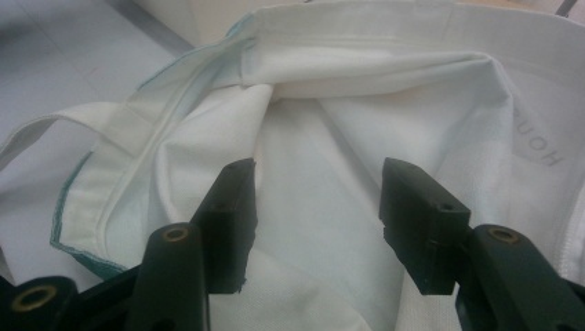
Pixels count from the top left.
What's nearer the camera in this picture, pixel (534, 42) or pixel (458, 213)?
pixel (458, 213)
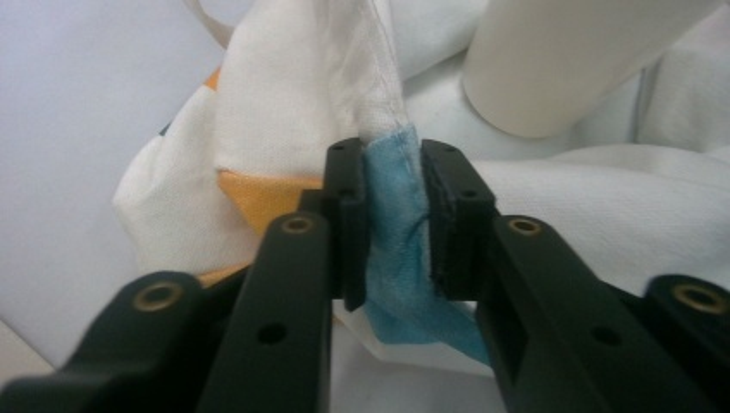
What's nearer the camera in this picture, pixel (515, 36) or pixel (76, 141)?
pixel (515, 36)
